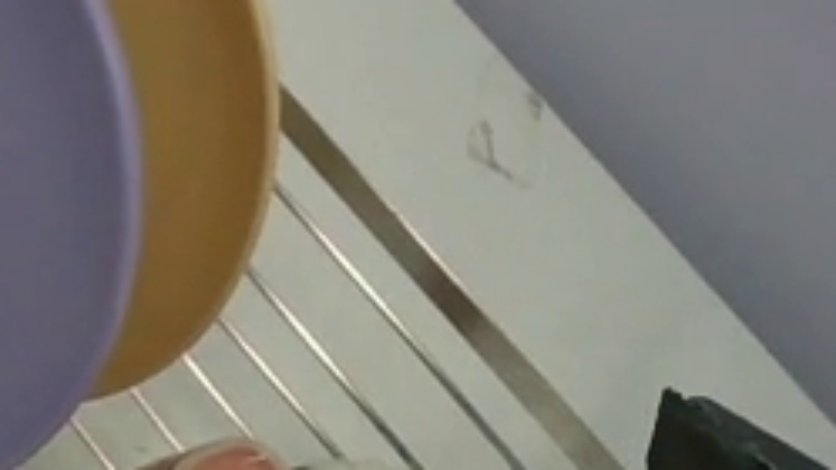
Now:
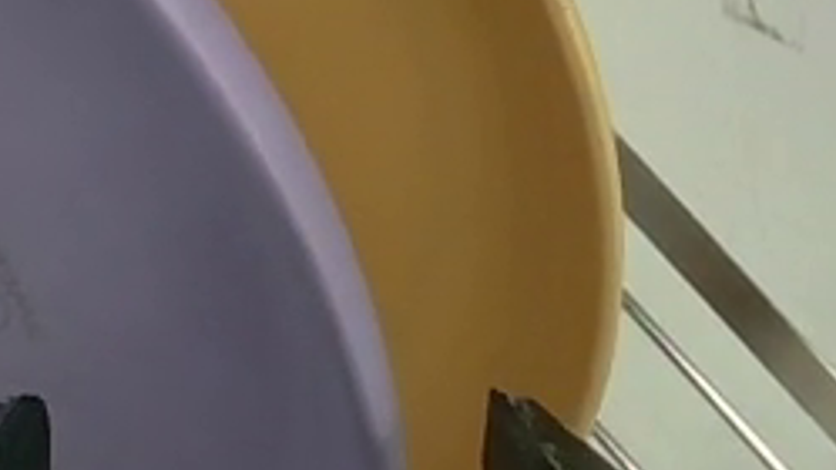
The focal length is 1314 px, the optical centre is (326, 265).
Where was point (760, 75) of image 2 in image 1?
[493, 199]
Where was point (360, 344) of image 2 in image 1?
[115, 66]
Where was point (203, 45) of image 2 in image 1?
out of view
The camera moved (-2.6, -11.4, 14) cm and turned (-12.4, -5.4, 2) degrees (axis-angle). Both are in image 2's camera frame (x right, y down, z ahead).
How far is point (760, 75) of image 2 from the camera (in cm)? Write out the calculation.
Same point in image 1: (493, 199)
Lens distortion: small
Corrected for the turn = (493, 199) rotated by (12.4, 5.4, -2) degrees = (622, -106)
Shift in y = -106 - 75 = -181 px
Pixels from centre = -106 - 265 = -371 px
Depth = (focal length * move down - pixels from centre * move ahead) / shift = (1314 * (-11.4) - (-371) * 14) / (-181) = (-14979.6 - (-5194)) / (-181) = -9785.6 / (-181) = 54.1 cm
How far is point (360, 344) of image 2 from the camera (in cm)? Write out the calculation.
Same point in image 1: (115, 66)
Lens distortion: small
Corrected for the turn = (115, 66) rotated by (12.4, 5.4, -2) degrees = (220, -230)
Shift in y = -230 - 344 = -574 px
Pixels from centre = -230 - 265 = -495 px
Depth = (focal length * move down - pixels from centre * move ahead) / shift = (1314 * (-11.4) - (-495) * 14) / (-574) = (-14979.6 - (-6930)) / (-574) = -8049.6 / (-574) = 14.0 cm
